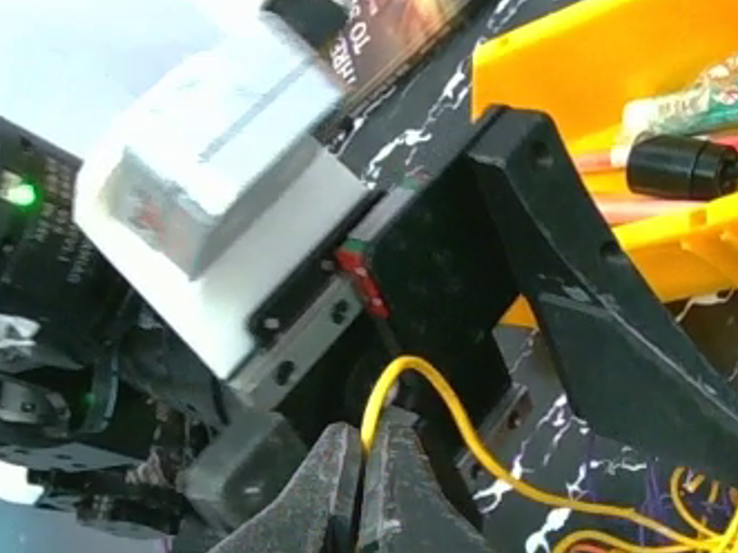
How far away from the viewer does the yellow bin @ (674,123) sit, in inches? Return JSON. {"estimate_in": 16.5}
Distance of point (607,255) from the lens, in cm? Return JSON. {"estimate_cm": 24.7}
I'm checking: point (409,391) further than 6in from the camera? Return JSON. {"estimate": true}
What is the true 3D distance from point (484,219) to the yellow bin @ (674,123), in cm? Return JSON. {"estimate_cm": 21.1}
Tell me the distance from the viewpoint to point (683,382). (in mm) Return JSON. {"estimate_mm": 237}
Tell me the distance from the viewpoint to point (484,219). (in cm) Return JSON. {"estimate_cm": 24.4}
